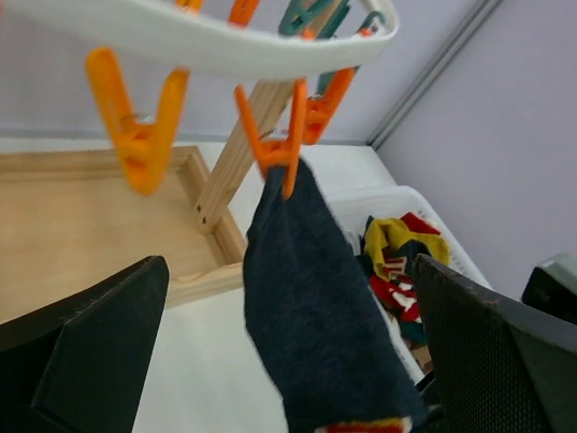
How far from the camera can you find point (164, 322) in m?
0.530

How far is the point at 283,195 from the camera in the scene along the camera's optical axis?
0.232 meters

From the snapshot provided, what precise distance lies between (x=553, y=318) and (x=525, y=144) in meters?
0.833

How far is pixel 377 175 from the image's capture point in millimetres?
977

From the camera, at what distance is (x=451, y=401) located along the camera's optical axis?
4.50 inches

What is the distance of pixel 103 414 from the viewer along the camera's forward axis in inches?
3.97

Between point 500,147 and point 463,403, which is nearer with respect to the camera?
point 463,403

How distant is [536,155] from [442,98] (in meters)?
0.240

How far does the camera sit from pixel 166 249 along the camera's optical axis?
59.1cm

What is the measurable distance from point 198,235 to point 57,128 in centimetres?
28.7

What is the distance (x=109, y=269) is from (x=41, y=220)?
0.107 meters

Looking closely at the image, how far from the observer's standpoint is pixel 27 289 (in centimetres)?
47.4

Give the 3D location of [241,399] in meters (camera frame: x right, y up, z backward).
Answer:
(-0.058, -0.225, -0.516)

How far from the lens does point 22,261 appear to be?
0.489 meters

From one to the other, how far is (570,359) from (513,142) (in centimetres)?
86.8

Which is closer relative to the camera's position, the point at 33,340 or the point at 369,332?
the point at 33,340

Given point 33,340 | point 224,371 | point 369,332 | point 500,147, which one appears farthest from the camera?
point 500,147

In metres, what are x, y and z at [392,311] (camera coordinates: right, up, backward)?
(0.161, -0.146, -0.650)

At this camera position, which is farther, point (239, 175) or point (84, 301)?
point (239, 175)

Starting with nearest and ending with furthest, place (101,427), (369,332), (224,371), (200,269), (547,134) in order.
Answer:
1. (101,427)
2. (369,332)
3. (224,371)
4. (200,269)
5. (547,134)

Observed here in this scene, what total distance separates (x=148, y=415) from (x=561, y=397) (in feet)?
1.562

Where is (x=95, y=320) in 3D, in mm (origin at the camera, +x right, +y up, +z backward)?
(-45, -24, -97)

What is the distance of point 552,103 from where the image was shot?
761 mm
